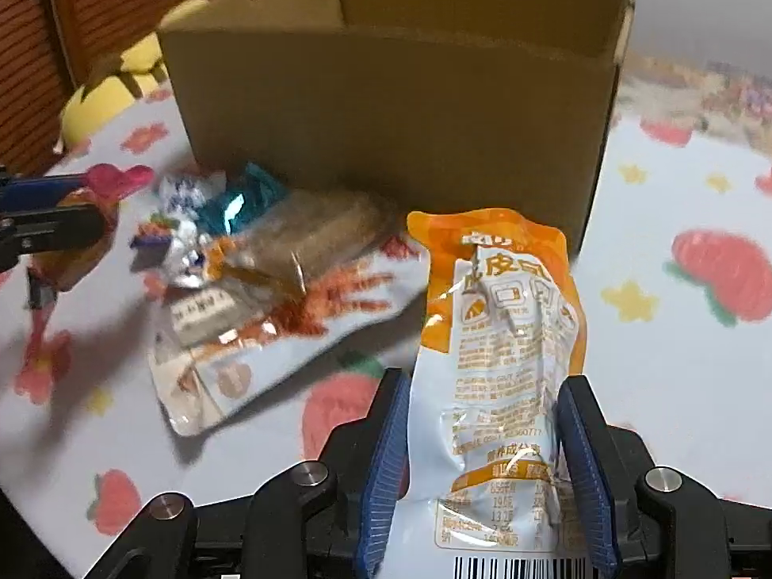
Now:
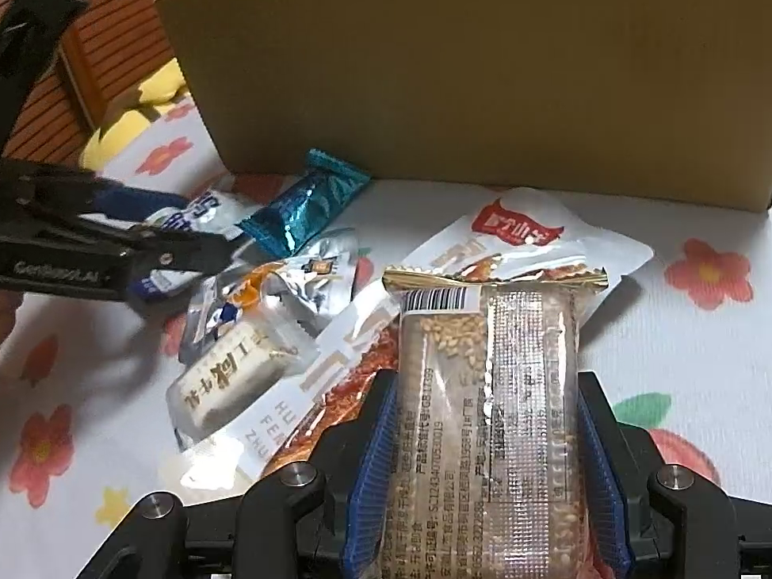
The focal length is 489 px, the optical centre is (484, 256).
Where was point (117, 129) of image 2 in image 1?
[101, 94]
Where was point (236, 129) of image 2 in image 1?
[207, 134]
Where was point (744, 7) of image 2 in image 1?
[554, 115]
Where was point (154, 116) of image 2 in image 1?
[136, 93]
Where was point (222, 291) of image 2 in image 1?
[190, 252]
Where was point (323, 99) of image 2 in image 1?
[272, 130]
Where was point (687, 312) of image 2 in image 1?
hidden
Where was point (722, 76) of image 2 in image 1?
[537, 159]
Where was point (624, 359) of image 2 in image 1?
hidden
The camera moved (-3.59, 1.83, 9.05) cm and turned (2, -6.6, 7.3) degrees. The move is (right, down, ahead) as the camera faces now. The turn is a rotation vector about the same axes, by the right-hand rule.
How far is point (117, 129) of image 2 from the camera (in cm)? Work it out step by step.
Match in image 1: (101, 94)
Lens distortion: too large to triangulate
Estimated depth ≈ 51.3 cm
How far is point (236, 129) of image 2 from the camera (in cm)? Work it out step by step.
Match in image 1: (207, 134)
Lens distortion: too large to triangulate
Estimated depth ≈ 24.6 cm
